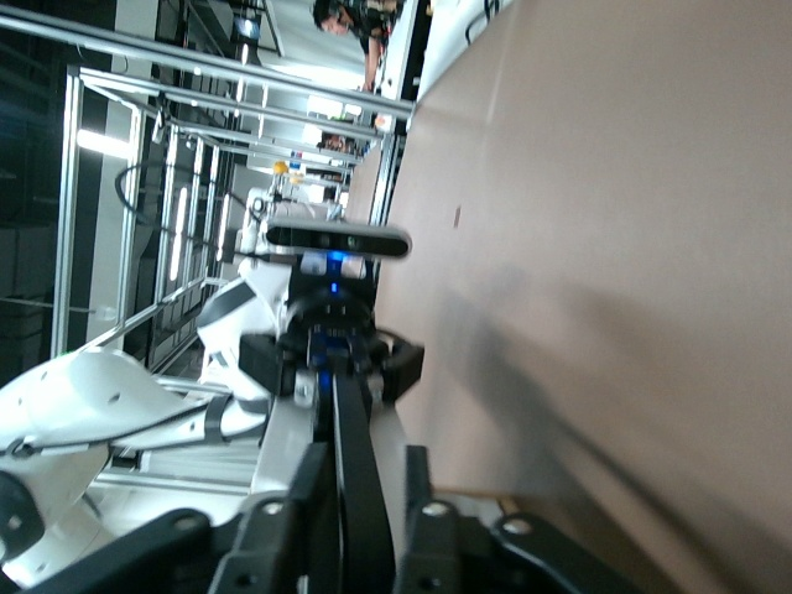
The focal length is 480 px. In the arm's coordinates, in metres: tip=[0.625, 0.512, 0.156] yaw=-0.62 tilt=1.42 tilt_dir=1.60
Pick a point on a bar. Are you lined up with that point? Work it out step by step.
Bar: pixel (358, 503)
Spot straight below the gripper: (744, 507)
Error right in the image ≈ 0.024 m (as if seen from straight overhead; perspective puts the point's pixel left of the landing spot)
Error up in the image ≈ -0.021 m
Image right, in the arm's axes = (cos(yaw), sin(yaw)) = (cos(-0.62), sin(-0.62)) = (0.814, -0.581)
Image up, in the arm's axes = (-sin(yaw), cos(yaw)) = (0.581, 0.814)
Move = error right · image right + error up · image up = 0.024 · (0.814, -0.581) + (-0.021) · (0.581, 0.814) = (0.007, -0.031) m
Goal = tip + move = (0.625, 0.512) + (0.007, -0.031) = (0.632, 0.481) m
Distance to move = √(0.007² + (-0.031)²) = 0.032 m
Lined up (within 0.02 m)? 0.032 ≥ 0.02, so no
